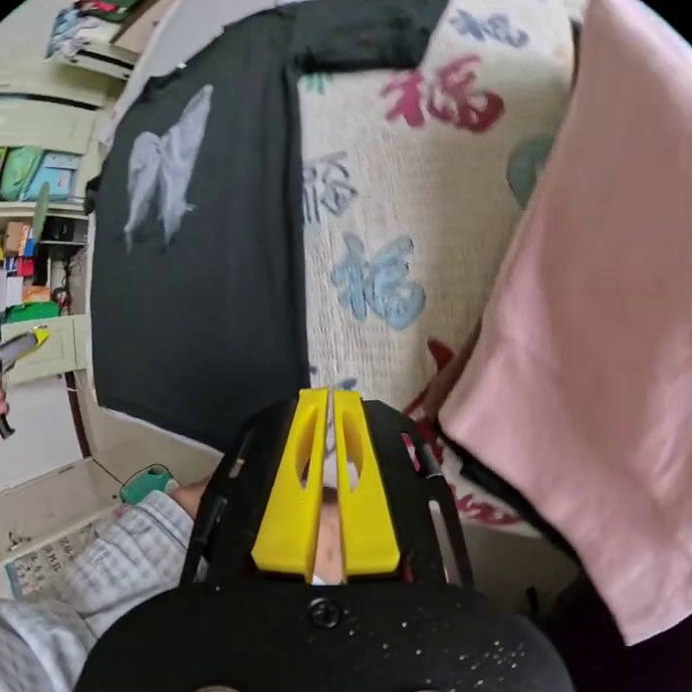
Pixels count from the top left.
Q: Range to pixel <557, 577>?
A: The depth is 0.74 metres.
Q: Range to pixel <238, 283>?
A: The depth is 0.38 metres.
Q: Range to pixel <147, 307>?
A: The depth is 0.45 metres.
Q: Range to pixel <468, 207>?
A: The depth is 0.27 metres.
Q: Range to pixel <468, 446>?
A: The depth is 0.21 metres.
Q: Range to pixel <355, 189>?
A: The depth is 0.31 metres.
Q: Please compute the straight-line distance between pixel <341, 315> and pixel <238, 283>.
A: Just about 0.16 metres.
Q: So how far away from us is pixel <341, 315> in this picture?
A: 0.34 metres or so.
